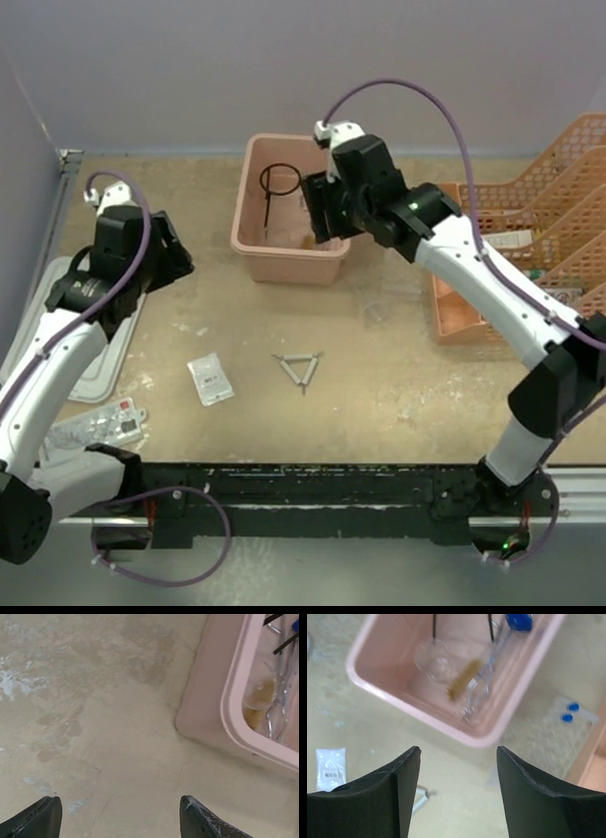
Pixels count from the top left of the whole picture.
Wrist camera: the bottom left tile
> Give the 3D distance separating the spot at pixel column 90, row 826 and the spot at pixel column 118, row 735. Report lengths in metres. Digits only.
0.105
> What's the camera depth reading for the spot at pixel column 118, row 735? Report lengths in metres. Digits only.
0.354
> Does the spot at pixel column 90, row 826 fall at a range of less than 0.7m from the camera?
Yes
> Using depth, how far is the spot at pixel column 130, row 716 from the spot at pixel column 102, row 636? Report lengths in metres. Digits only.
0.095
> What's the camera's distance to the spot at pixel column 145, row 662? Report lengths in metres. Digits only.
0.376
